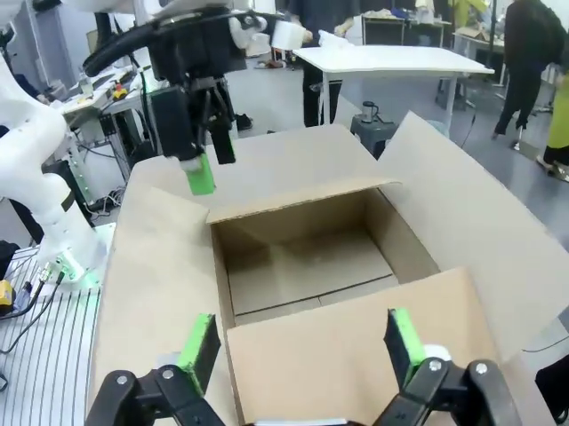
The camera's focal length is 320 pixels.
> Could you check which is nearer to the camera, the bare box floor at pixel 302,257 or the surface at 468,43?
bare box floor at pixel 302,257
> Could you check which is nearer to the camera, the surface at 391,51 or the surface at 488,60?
surface at 391,51
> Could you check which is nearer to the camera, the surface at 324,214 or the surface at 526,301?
surface at 526,301
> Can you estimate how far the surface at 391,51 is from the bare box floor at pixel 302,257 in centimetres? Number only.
175
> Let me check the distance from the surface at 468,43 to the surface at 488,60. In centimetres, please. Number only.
30
